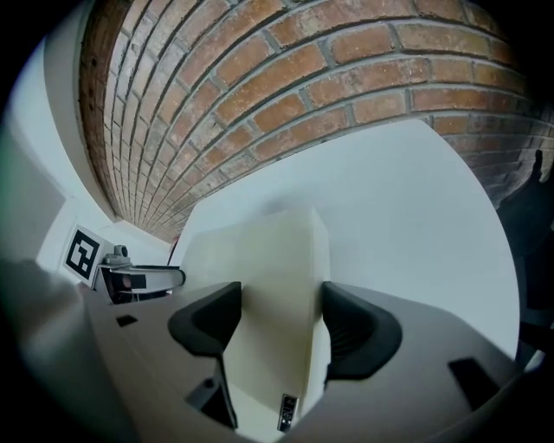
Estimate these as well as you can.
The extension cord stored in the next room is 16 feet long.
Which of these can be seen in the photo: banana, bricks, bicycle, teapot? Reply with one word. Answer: Bricks
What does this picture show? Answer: A fisheye view shows a gripper with two black fingers around a pale, block-like object, with a white surface and a wall behind it.
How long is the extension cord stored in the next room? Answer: The extension cord is 16 feet long.
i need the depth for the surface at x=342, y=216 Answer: about 0.170 metres
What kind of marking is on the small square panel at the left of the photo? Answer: It has a blocky black-and-white pattern like a fiducial marker.
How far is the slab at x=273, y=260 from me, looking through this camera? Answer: about 0.096 metres
